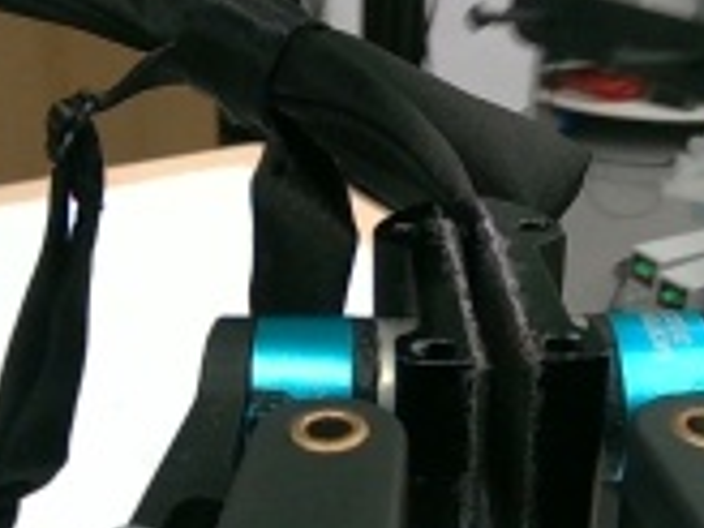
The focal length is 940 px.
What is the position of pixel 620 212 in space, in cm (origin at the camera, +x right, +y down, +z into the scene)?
(68.7, -13.2, 237.6)

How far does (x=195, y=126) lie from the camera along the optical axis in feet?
6.54

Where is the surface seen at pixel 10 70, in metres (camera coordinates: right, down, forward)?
(-0.649, -0.368, 1.777)

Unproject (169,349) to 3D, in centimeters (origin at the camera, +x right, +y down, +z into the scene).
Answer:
(-9.1, 4.3, 47.0)

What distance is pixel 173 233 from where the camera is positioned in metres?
0.61

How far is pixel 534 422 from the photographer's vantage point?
8.2 cm

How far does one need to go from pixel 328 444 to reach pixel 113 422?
364 mm

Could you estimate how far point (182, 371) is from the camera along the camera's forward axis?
1.488ft

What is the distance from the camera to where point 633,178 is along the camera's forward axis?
8.556 feet

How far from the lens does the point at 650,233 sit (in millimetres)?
2259

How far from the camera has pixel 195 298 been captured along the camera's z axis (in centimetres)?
52.3

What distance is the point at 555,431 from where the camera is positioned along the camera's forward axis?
0.08m

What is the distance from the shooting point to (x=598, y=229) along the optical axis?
2284 mm
